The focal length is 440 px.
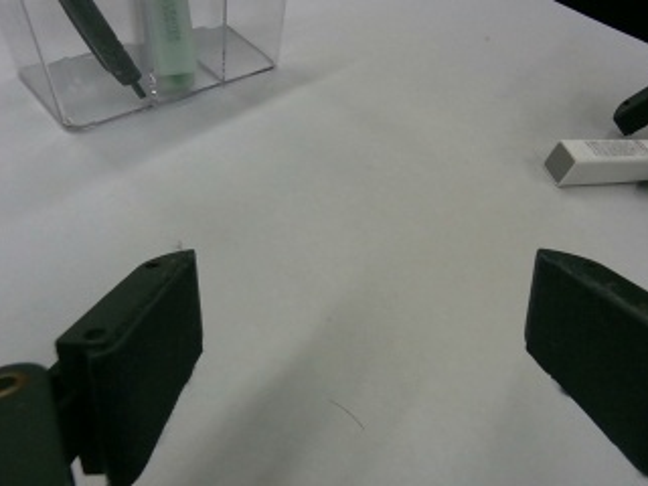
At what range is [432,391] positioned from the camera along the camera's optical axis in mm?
154

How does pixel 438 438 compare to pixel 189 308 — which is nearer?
pixel 189 308

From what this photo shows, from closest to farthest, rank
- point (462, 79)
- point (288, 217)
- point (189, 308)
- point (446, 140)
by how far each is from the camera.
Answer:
point (189, 308) → point (288, 217) → point (446, 140) → point (462, 79)

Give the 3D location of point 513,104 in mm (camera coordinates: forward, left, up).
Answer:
(295, -129, 94)

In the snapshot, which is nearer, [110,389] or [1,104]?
[110,389]

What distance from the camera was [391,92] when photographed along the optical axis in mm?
275

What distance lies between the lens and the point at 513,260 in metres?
0.20

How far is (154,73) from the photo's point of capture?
20.7 centimetres

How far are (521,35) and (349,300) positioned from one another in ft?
1.06

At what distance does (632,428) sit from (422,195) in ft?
0.52

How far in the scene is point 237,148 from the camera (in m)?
0.21

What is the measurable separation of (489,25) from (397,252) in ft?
0.93

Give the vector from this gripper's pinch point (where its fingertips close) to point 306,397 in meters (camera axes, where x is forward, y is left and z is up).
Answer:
(0.032, 0.017, -0.045)

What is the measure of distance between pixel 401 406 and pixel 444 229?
90 millimetres

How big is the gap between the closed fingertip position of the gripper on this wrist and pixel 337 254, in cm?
7.3

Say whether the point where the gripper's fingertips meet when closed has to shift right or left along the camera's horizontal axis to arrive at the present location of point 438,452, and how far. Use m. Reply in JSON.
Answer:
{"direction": "right", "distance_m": 0.025}

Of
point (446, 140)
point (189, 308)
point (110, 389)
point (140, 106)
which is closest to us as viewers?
point (110, 389)

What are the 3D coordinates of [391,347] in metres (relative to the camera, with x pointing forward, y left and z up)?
(0.163, -0.025, -0.039)

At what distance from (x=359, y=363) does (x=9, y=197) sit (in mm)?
150

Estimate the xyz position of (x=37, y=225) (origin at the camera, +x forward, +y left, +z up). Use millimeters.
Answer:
(166, 108, 7)

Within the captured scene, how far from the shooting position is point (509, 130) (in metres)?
0.27

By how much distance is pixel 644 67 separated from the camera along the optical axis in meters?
0.37

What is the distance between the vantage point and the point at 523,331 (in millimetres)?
179

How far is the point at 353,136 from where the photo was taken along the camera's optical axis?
0.24 m

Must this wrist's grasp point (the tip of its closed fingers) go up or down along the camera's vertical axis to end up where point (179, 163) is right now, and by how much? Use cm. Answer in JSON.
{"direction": "up", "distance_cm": 4.3}

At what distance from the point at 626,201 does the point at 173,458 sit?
26.5cm
